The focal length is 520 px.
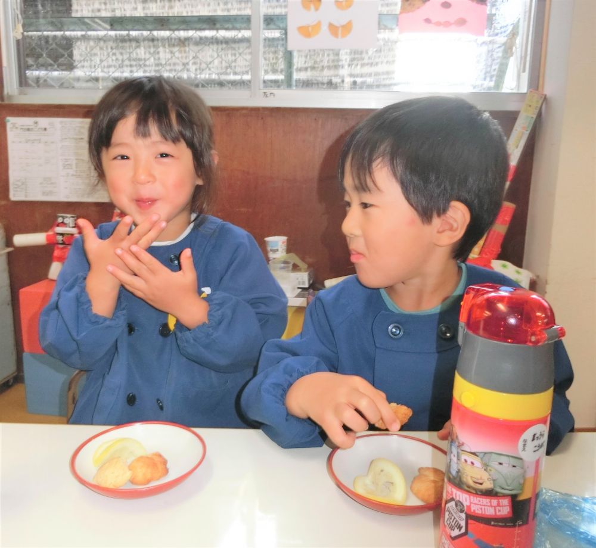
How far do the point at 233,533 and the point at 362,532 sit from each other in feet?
0.44

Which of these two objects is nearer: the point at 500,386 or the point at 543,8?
the point at 500,386

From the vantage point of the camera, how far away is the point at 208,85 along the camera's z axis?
2.29 m

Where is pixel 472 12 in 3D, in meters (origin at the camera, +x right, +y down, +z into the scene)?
(0.72, -1.08, 2.12)

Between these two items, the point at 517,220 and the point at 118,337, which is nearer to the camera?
the point at 118,337

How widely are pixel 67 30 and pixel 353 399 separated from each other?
94.5 inches

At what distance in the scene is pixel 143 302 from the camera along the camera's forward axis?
1.11 meters

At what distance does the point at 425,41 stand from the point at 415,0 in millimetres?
167

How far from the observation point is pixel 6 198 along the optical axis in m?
2.34

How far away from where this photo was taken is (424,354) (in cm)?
86

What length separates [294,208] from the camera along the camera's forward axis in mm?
2219

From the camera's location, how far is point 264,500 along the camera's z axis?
58 cm

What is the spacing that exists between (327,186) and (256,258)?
1.13 metres

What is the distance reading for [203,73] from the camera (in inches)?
90.5

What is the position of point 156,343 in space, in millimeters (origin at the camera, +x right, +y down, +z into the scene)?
(-298, 146, 1088)

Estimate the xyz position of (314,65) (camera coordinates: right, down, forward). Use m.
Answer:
(0.07, -0.90, 2.24)

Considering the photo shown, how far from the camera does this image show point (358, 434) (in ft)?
2.41

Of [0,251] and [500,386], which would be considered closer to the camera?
[500,386]

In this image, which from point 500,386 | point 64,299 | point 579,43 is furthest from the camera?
point 579,43

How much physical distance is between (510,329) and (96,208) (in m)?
2.21

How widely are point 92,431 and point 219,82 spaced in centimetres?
189

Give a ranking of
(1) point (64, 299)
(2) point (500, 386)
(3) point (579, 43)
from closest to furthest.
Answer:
1. (2) point (500, 386)
2. (1) point (64, 299)
3. (3) point (579, 43)

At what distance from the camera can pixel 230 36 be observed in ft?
7.38
